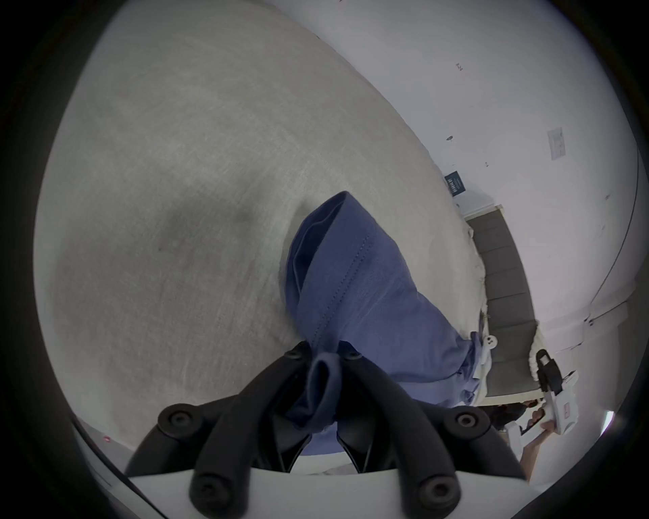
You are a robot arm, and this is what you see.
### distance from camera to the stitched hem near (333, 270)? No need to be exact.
4 inches

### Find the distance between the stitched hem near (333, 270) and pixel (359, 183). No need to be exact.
5 inches

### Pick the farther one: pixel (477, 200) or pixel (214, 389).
pixel (477, 200)

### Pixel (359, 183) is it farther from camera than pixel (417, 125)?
nope

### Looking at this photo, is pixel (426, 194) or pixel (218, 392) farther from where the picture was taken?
pixel (426, 194)

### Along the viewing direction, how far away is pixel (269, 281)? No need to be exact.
4 inches

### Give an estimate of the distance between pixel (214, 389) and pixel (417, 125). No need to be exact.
48 inches

